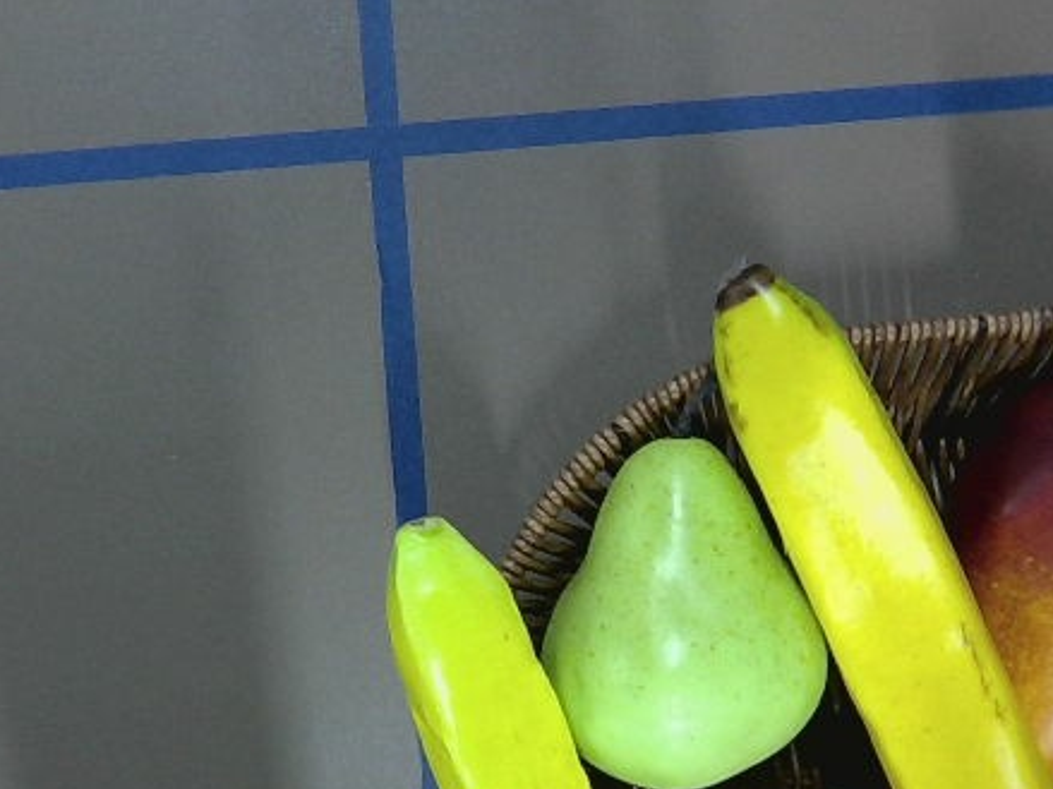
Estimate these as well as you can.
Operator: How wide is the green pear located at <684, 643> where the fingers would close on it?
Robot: 0.068 m
